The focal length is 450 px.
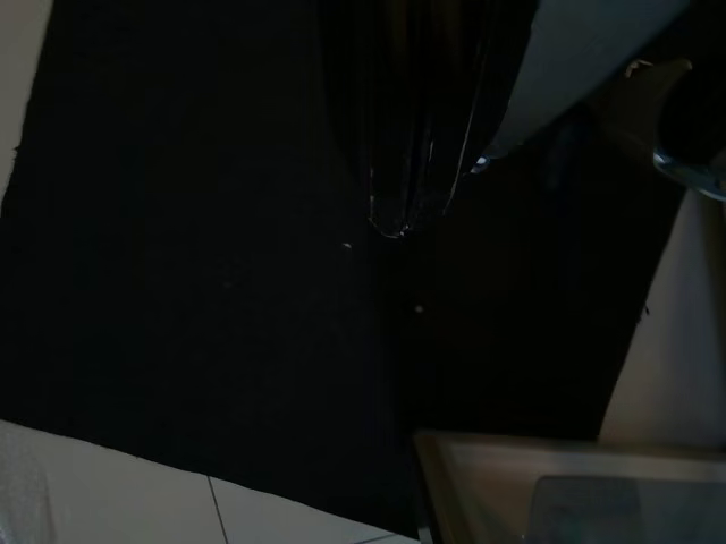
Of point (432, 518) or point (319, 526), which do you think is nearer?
point (432, 518)

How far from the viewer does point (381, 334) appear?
0.624 meters

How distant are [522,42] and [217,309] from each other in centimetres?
60.3

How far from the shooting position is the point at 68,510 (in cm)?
64.3

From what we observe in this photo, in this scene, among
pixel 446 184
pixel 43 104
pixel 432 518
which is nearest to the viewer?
pixel 446 184

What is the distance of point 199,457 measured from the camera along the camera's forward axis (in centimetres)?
63.5

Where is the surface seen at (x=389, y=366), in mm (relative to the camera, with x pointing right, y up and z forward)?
(32, -126, 628)

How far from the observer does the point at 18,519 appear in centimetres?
63.6

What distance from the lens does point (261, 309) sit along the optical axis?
2.021ft

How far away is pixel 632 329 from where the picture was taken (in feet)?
2.162

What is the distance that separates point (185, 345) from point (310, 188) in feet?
0.917

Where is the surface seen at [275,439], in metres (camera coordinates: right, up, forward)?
(-0.131, -0.232, 0.633)

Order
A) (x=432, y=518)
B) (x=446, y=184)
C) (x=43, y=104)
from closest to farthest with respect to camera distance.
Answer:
(x=446, y=184) < (x=432, y=518) < (x=43, y=104)

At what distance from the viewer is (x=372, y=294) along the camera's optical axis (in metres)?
0.620

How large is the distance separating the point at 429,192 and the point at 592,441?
0.737m

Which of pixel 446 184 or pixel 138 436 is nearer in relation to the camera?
pixel 446 184

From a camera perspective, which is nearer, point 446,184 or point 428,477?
point 446,184

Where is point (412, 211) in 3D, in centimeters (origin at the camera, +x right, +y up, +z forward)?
(0.9, 1.3, 8.9)

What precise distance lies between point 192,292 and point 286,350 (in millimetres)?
153

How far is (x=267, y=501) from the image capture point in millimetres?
654

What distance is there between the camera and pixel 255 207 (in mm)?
609

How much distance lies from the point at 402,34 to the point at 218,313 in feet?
1.956

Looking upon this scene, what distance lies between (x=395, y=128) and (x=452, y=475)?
53.5cm
